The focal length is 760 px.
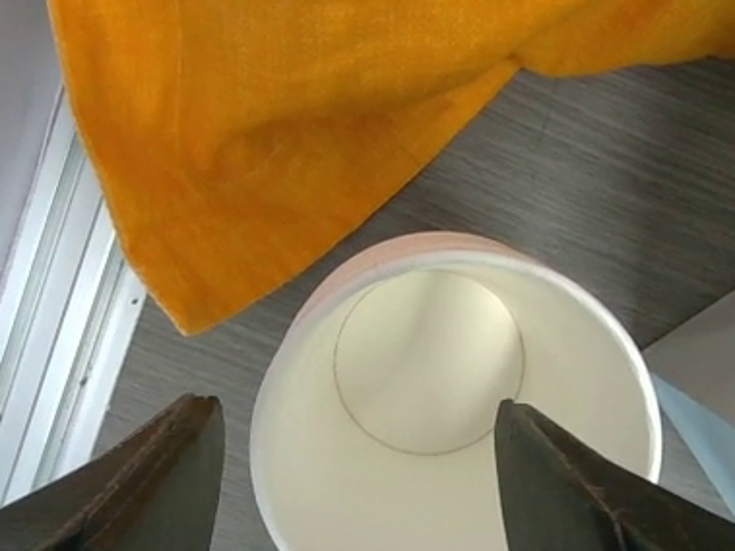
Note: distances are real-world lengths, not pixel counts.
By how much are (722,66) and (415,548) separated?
0.215m

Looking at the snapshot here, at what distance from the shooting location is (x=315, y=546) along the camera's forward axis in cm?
17.1

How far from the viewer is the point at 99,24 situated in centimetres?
24.8

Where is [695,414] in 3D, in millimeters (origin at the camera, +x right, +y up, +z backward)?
(111, -47, -253)

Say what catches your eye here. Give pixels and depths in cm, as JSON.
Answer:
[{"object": "top cup", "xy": [454, 437], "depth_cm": 24.8}]

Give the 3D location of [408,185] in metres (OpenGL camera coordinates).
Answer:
(0.016, 0.034, -0.297)

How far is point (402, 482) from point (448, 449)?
0.025m

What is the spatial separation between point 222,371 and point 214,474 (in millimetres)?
169

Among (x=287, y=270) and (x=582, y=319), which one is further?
(x=287, y=270)

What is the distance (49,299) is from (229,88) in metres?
0.152

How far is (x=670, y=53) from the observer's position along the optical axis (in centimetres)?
25.3

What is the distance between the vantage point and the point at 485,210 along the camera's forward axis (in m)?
0.298

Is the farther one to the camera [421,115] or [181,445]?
[421,115]

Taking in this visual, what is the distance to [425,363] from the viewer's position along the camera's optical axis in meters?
0.247

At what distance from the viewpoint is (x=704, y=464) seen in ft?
0.946

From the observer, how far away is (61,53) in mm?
239

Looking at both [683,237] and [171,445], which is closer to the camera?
[171,445]

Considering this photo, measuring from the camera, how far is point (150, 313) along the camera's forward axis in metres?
0.305
